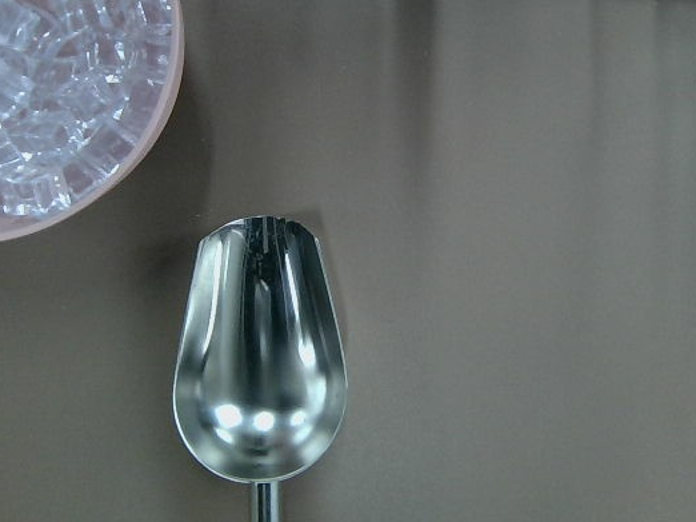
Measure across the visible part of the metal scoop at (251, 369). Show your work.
Actual size ~ 9.5 cm
Edges: (176, 369), (344, 369)
Size in the image = 344 - 176 = 168 px
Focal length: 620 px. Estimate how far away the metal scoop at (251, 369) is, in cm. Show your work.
Depth = focal length * actual size / size in the image = 620 * 9.5 / 168 = 35.1 cm
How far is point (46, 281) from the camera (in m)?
0.38
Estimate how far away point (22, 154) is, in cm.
30.7
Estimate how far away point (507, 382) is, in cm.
39.0
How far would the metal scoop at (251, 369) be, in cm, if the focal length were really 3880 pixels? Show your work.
Depth = focal length * actual size / size in the image = 3880 * 9.5 / 168 = 219.4 cm
